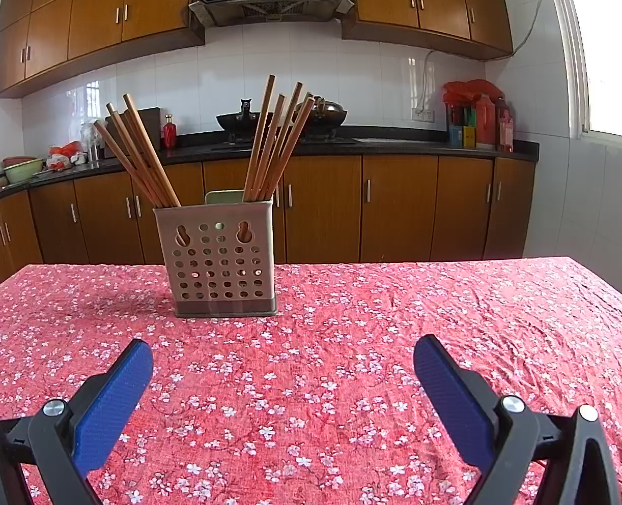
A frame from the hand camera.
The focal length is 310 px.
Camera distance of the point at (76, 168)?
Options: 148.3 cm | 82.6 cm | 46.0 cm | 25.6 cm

148.3 cm

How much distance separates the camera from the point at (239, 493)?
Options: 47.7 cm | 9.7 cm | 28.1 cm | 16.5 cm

16.5 cm

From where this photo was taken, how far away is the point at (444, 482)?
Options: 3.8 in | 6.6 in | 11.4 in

6.6 in

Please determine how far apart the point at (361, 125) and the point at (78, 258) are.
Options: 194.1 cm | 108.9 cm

194.1 cm

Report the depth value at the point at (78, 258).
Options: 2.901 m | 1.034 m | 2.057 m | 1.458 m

1.458 m

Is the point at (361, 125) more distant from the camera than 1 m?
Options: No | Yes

Yes

